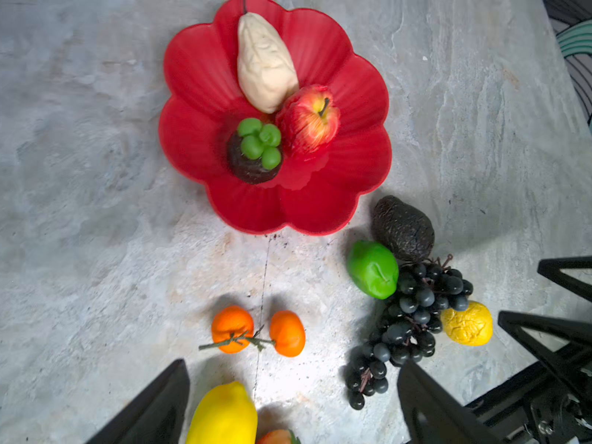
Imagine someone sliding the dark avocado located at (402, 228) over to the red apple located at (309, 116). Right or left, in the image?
left
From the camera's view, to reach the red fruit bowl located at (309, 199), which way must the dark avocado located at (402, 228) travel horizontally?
left
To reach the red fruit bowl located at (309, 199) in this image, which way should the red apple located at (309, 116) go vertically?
down
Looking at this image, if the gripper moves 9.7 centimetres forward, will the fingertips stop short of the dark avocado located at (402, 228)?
yep
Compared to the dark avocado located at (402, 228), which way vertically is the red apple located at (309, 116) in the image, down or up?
up
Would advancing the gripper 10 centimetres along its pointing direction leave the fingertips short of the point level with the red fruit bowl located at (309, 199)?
yep
